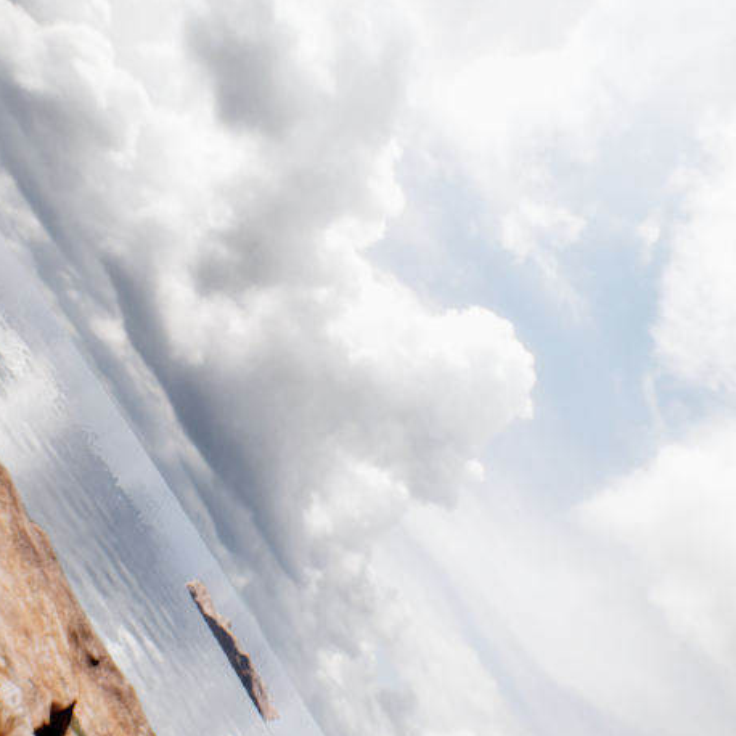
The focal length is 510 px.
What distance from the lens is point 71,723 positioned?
3341cm

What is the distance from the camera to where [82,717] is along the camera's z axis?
36.3 m

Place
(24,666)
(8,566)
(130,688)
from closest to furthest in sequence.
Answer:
(24,666) → (8,566) → (130,688)

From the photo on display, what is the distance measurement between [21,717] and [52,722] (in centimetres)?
949

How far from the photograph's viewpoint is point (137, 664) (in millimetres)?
80754

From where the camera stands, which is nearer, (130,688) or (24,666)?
(24,666)

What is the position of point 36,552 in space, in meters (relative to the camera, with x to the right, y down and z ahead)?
(-23.24, 12.43, 35.74)

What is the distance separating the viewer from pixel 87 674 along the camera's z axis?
3996 cm

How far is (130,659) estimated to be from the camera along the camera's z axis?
7912 centimetres

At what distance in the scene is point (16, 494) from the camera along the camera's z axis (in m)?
35.8

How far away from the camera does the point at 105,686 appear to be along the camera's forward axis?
41.5 meters

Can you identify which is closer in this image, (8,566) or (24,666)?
(24,666)

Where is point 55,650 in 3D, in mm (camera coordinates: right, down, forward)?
(-19264, 16838, 32115)

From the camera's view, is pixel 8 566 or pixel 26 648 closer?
pixel 26 648

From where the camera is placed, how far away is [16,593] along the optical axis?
29.9 m

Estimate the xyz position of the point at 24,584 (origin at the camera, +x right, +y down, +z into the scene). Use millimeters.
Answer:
(-21303, 12984, 31864)

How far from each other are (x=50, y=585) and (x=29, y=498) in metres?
48.9

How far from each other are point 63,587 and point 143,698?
149ft

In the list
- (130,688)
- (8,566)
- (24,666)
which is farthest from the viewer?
(130,688)

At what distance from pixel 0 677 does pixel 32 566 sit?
13.2m

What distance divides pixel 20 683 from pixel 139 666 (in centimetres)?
6478

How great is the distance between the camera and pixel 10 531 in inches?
1270

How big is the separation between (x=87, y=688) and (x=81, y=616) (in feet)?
17.9
